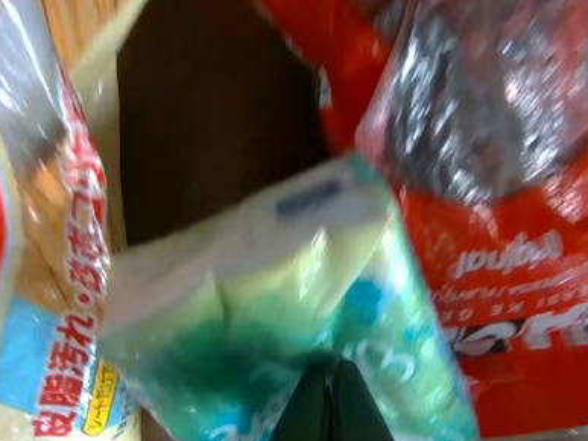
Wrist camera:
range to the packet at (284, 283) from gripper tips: 1 in
